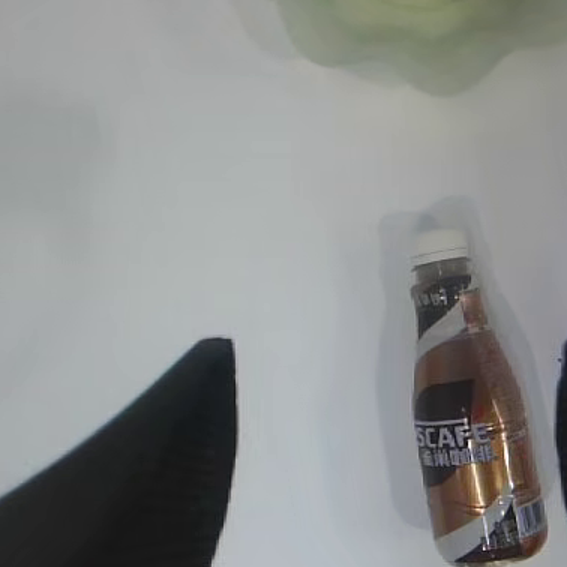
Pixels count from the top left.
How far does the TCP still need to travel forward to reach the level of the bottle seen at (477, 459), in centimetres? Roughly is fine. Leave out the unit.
19
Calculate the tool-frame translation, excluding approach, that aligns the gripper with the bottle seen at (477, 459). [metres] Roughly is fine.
right 0.04 / down 0.17
